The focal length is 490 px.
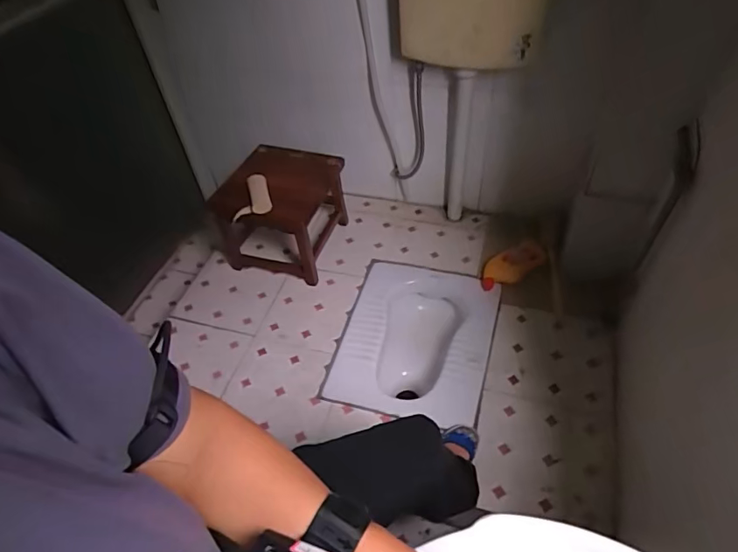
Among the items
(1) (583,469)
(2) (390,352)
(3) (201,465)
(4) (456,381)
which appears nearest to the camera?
(3) (201,465)

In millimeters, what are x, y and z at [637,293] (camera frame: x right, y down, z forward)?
(742, 49, 1349)

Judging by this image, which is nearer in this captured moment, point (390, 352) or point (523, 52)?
point (523, 52)

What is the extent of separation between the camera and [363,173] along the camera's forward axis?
1.740 metres

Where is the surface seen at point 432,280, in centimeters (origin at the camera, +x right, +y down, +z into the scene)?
(20.2, 1.5, 155.8)

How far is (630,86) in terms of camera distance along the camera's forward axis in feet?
3.827

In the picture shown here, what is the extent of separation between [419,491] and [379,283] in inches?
33.91

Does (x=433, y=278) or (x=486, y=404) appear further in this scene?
(x=433, y=278)

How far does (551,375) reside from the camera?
1.304m

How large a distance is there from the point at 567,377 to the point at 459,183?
0.700 metres

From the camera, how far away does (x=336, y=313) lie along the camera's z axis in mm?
1476

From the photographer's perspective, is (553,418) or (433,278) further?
(433,278)

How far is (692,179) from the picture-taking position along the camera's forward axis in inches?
48.69

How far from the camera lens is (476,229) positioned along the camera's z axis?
164.3cm

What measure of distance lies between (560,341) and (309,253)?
2.482 ft

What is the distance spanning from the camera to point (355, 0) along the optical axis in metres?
1.226

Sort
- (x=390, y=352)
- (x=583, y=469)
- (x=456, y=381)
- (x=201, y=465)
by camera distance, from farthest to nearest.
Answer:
(x=390, y=352) → (x=456, y=381) → (x=583, y=469) → (x=201, y=465)

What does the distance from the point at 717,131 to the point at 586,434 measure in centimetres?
78.4

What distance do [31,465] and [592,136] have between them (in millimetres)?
1353

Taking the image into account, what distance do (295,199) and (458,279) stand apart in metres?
0.560

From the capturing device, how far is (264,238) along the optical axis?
5.354 ft

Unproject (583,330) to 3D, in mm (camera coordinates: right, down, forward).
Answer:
(600, 153, 1366)

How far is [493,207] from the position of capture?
162.8 centimetres
